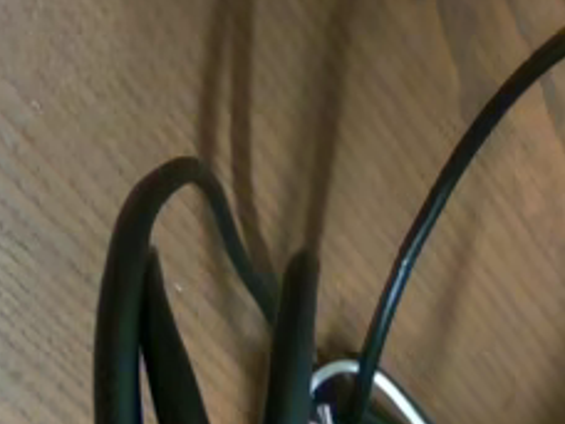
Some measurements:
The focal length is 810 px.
point (514, 174) depth: 22.5 cm
point (484, 412) / point (258, 259) distance: 9.6 cm
point (382, 209)-to-point (484, 412) depth gap: 3.8 cm
point (367, 358) range from camera: 22.3 cm
